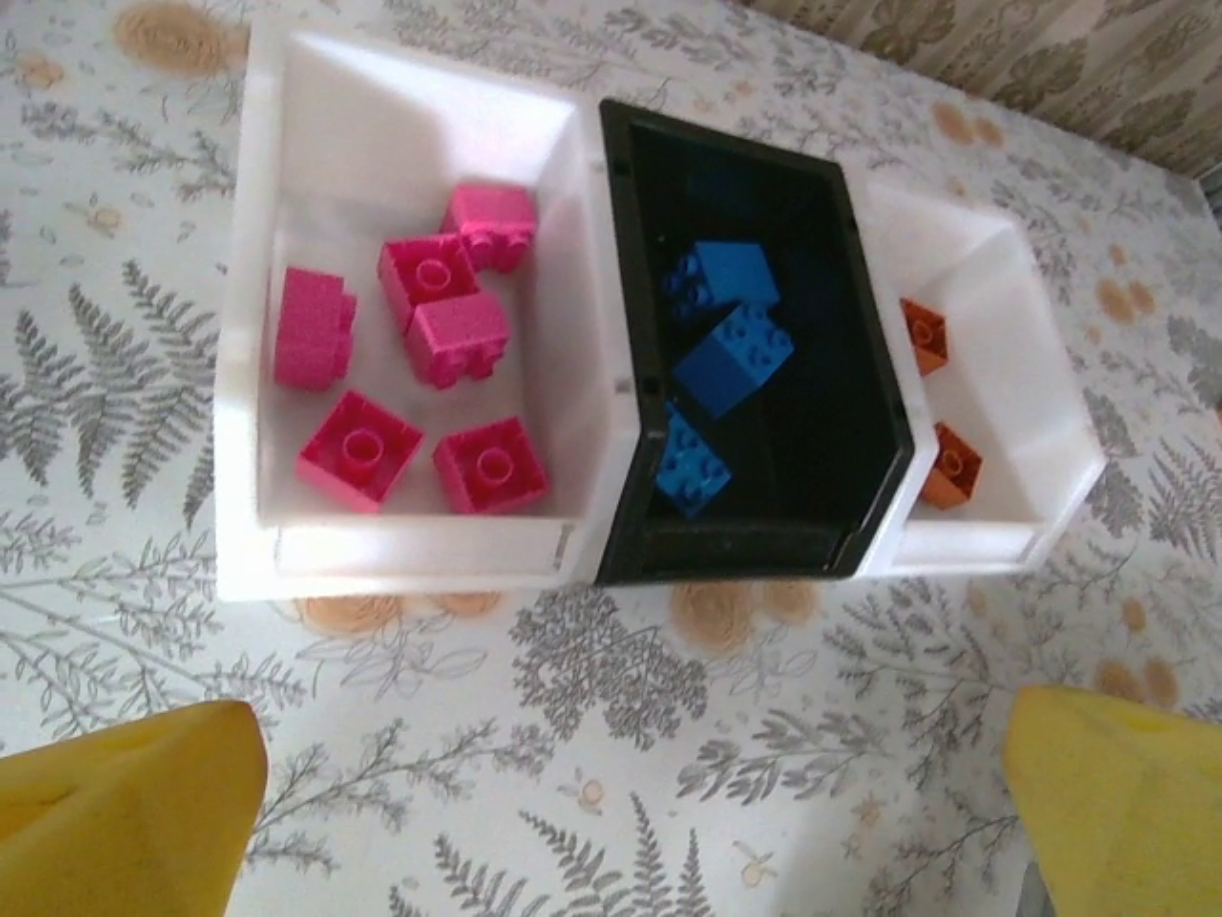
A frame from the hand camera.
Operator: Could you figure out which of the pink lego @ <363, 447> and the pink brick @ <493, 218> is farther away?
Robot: pink brick
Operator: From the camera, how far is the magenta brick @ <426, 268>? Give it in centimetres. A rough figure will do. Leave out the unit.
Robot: 29
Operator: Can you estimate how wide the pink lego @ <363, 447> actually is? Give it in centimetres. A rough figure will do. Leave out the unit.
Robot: 3
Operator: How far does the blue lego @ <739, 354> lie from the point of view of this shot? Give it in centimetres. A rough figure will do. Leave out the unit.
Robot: 32
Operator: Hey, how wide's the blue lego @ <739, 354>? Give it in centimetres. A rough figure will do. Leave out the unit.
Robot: 3
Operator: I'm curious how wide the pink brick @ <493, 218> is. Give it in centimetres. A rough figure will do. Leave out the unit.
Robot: 4
